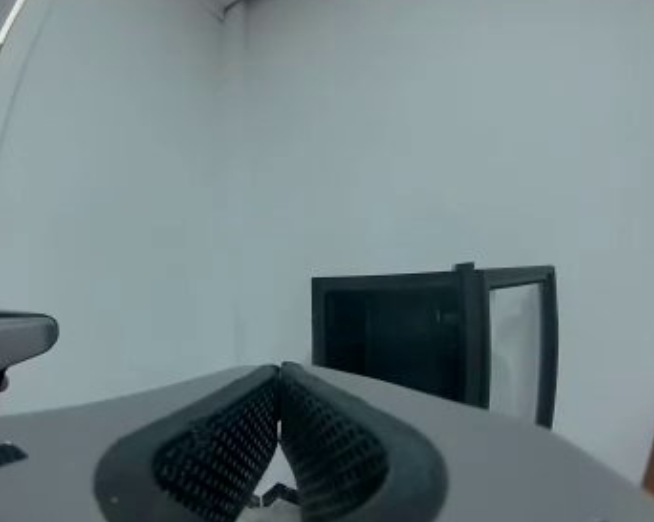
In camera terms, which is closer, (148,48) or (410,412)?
(410,412)

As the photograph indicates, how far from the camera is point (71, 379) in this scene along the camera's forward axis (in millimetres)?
710

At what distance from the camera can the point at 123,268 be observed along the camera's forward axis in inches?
35.49

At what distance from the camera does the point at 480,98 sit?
0.922m

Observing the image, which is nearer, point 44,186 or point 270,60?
point 44,186

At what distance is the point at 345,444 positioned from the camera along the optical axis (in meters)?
0.077

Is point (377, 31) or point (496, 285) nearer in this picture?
point (496, 285)

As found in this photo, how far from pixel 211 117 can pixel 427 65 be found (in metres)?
1.083

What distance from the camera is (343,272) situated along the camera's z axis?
1.127 meters

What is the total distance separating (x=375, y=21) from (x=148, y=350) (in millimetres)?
1745

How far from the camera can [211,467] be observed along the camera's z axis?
7.0 centimetres

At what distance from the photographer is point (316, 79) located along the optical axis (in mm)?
1204

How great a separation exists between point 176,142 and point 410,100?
1.036 meters

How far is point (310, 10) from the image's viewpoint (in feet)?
4.047

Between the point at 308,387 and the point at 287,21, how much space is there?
183.4cm

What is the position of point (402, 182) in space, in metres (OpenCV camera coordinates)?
(0.286, -0.284, 1.047)

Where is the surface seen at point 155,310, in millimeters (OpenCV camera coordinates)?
(-661, 214, 1014)

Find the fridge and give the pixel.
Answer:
(427, 335)
